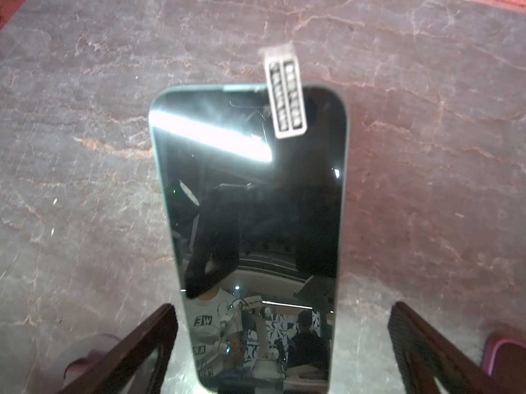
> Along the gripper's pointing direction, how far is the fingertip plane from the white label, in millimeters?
17 mm
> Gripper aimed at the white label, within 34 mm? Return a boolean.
false
